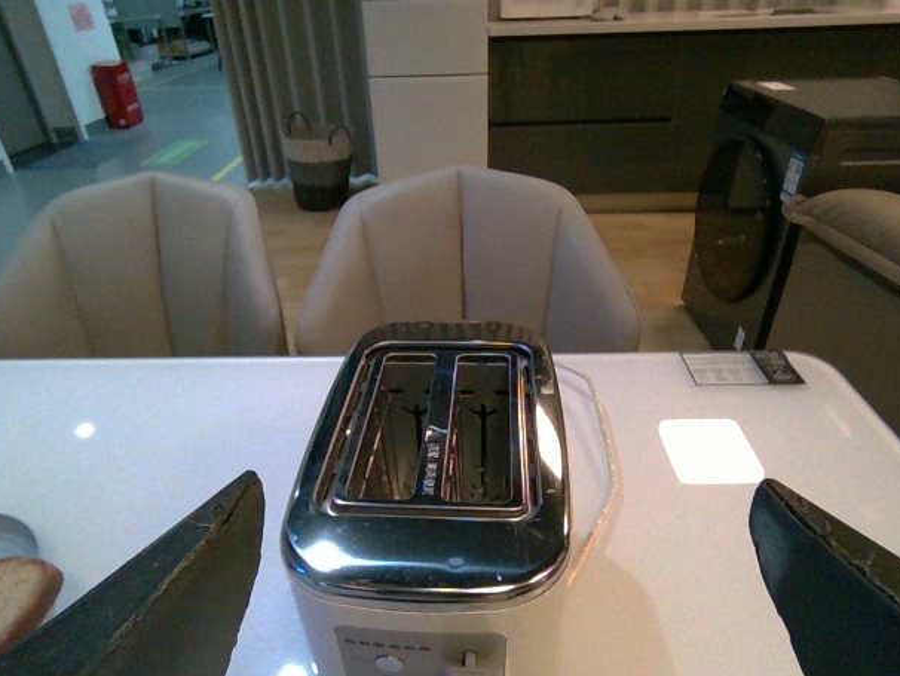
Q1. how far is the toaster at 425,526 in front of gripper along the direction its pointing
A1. 139 millimetres.

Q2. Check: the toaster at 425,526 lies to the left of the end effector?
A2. Yes.

